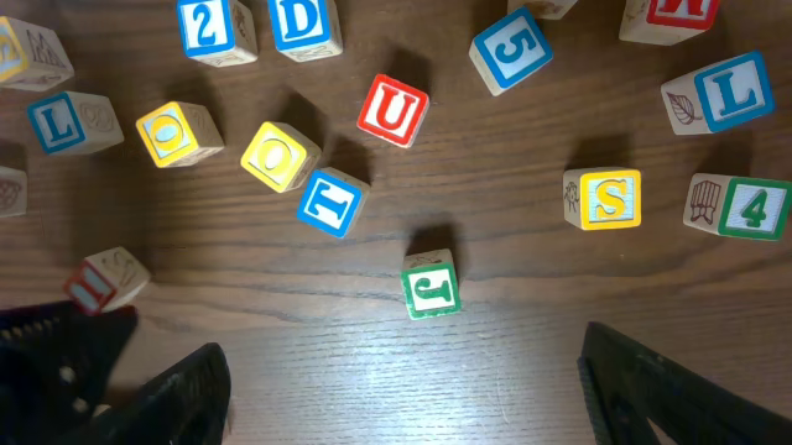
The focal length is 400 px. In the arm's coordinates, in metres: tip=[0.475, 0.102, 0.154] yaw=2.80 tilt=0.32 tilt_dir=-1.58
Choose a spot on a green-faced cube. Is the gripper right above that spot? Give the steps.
Green-faced cube: pixel (430, 286)
Going straight down, the gripper lands at: (421, 245)
Offset right in the picture: about 0.006 m
Offset up in the picture: about -0.018 m
Picture right, in the arm's axes = (cos(yaw), sin(yaw)) = (cos(2.80), sin(2.80)) = (-0.942, 0.335)
Picture up, in the arm's axes = (-sin(yaw), cos(yaw)) = (-0.335, -0.942)
Move = offset right * picture right + offset up * picture up = 0.006 * (-0.942, 0.335) + (-0.018) * (-0.335, -0.942) = (0.000, 0.019) m
Target = tip + move = (0.475, 0.102) + (0.000, 0.019) = (0.475, 0.121) m
Length of the move = sqrt(0.000^2 + 0.019^2) = 0.019 m
Lined up (within 0.02 m)? 0.019 < 0.02, so yes
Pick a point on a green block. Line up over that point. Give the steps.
Green block: pixel (757, 202)
Going straight down, the gripper lands at: (421, 245)
Offset right in the picture: about 0.168 m
Offset up in the picture: about 0.032 m
Picture right, in the arm's axes = (cos(yaw), sin(yaw)) = (cos(2.80), sin(2.80)) = (-0.942, 0.335)
Picture up, in the arm's axes = (-sin(yaw), cos(yaw)) = (-0.335, -0.942)
Move = offset right * picture right + offset up * picture up = 0.168 * (-0.942, 0.335) + 0.032 * (-0.335, -0.942) = (-0.169, 0.026) m
Target = tip + move = (0.475, 0.102) + (-0.169, 0.026) = (0.306, 0.128) m
Length of the move = sqrt((-0.169)^2 + 0.026^2) = 0.171 m
Already lined up (within 0.02 m)? 0.171 >= 0.02, so no
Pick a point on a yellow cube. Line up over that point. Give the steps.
Yellow cube: pixel (177, 129)
Going straight down, the gripper lands at: (421, 245)
Offset right in the picture: about -0.137 m
Offset up in the picture: about 0.069 m
Picture right, in the arm's axes = (cos(yaw), sin(yaw)) = (cos(2.80), sin(2.80)) = (-0.942, 0.335)
Picture up, in the arm's axes = (-sin(yaw), cos(yaw)) = (-0.335, -0.942)
Move = offset right * picture right + offset up * picture up = -0.137 * (-0.942, 0.335) + 0.069 * (-0.335, -0.942) = (0.106, -0.111) m
Target = tip + move = (0.475, 0.102) + (0.106, -0.111) = (0.581, -0.009) m
Length of the move = sqrt(0.106^2 + (-0.111)^2) = 0.153 m
Already lined up (within 0.02 m)? 0.153 >= 0.02, so no
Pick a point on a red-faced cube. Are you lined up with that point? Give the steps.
Red-faced cube: pixel (397, 104)
Going straight down, the gripper lands at: (421, 245)
Offset right in the picture: about -0.012 m
Offset up in the picture: about 0.081 m
Picture right, in the arm's axes = (cos(yaw), sin(yaw)) = (cos(2.80), sin(2.80)) = (-0.942, 0.335)
Picture up, in the arm's axes = (-sin(yaw), cos(yaw)) = (-0.335, -0.942)
Move = offset right * picture right + offset up * picture up = -0.012 * (-0.942, 0.335) + 0.081 * (-0.335, -0.942) = (-0.016, -0.080) m
Target = tip + move = (0.475, 0.102) + (-0.016, -0.080) = (0.459, 0.022) m
Length of the move = sqrt((-0.016)^2 + (-0.080)^2) = 0.082 m
Lined up (within 0.02 m)? 0.082 >= 0.02, so no
